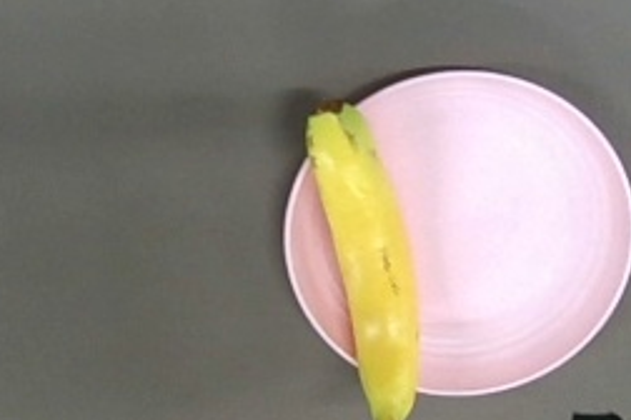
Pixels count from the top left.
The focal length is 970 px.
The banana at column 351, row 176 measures 4 centimetres across.
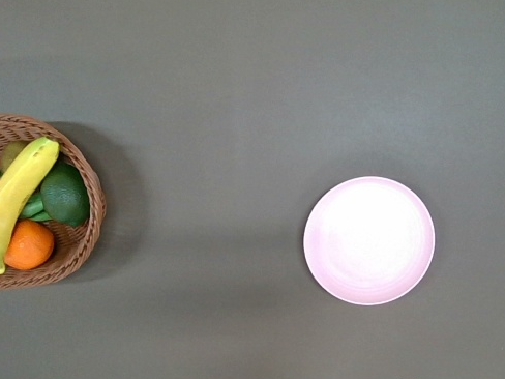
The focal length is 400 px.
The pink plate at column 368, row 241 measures 20 centimetres across.
